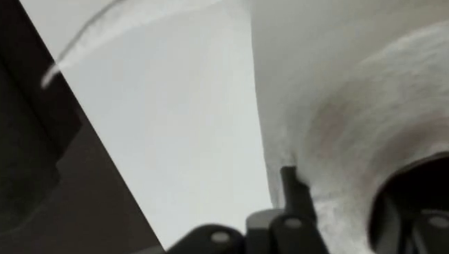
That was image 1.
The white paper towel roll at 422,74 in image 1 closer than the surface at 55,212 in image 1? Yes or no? Yes
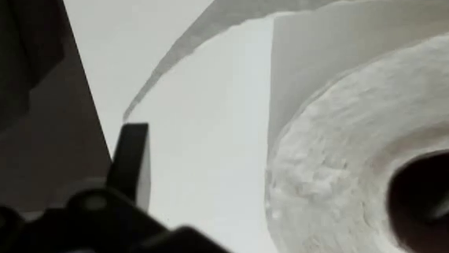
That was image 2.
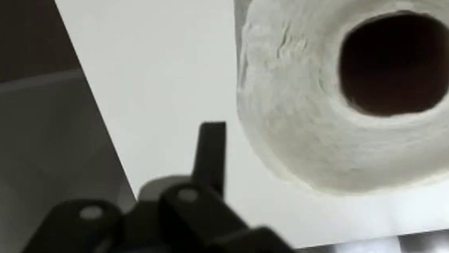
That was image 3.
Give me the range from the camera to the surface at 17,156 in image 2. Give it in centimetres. 150.4 cm
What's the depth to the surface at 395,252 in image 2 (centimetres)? 19.5 cm
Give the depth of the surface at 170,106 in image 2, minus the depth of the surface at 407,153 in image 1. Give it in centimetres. 36.0 cm
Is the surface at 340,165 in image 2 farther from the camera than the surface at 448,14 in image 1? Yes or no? Yes
